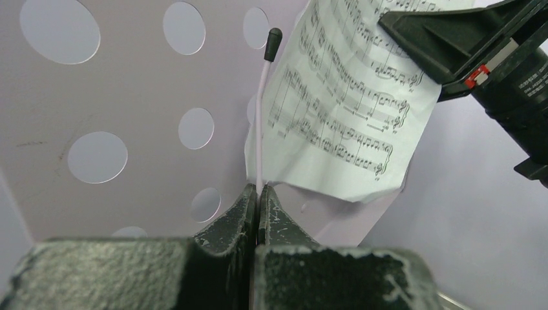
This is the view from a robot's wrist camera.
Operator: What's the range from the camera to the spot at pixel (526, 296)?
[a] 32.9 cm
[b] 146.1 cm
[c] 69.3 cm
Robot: [c]
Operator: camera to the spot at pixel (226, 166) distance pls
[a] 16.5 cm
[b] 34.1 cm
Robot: [a]
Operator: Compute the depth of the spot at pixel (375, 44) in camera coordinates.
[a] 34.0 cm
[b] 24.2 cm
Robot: [b]
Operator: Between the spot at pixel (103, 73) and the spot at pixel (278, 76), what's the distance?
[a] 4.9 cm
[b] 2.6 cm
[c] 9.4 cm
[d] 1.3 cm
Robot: [c]
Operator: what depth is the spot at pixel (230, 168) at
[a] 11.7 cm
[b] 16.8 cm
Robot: [b]
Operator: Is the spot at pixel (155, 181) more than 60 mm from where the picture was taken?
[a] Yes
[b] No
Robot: [a]
